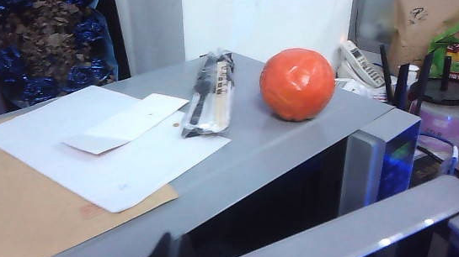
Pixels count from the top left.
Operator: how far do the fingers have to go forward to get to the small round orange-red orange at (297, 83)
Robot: Approximately 25.9 cm.
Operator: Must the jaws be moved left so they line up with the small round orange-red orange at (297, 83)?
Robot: No.
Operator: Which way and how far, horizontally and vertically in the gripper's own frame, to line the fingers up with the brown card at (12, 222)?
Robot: 13.5 cm left / 13.8 cm down.
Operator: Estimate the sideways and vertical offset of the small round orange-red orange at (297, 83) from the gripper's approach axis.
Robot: 8.8 cm right / 9.5 cm down.
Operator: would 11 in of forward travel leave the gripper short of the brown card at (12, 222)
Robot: No.
